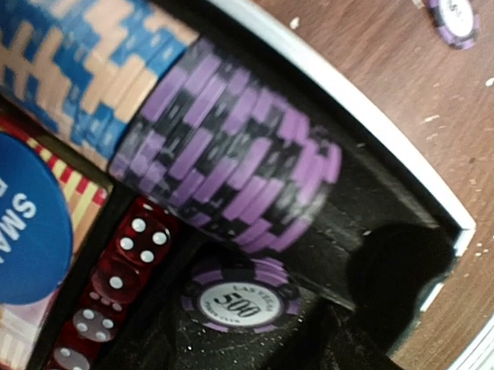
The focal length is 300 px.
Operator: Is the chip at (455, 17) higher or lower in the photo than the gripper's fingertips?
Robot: Higher
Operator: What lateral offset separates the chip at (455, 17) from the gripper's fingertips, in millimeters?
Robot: Right: 102 mm
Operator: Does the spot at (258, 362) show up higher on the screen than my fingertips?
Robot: No
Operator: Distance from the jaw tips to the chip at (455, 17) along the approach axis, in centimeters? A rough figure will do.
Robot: 7 cm
